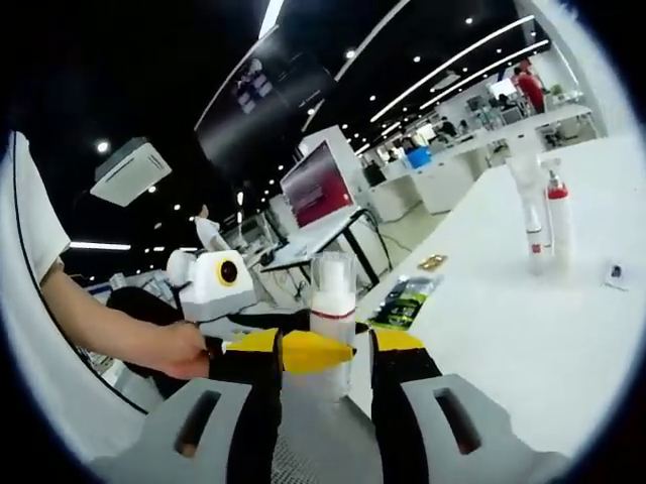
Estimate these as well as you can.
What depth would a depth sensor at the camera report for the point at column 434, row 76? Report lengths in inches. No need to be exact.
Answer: 138 inches
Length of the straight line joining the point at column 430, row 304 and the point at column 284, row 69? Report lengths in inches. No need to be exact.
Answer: 29 inches
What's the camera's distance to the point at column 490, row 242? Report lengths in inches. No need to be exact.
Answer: 15 inches
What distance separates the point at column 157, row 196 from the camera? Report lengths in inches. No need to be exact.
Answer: 120 inches
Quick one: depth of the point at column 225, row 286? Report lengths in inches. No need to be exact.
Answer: 7 inches
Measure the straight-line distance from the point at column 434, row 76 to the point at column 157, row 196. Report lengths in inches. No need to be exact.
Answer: 259 inches
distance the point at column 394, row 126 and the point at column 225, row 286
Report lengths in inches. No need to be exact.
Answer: 226 inches
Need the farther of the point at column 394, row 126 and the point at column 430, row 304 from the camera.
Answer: the point at column 394, row 126
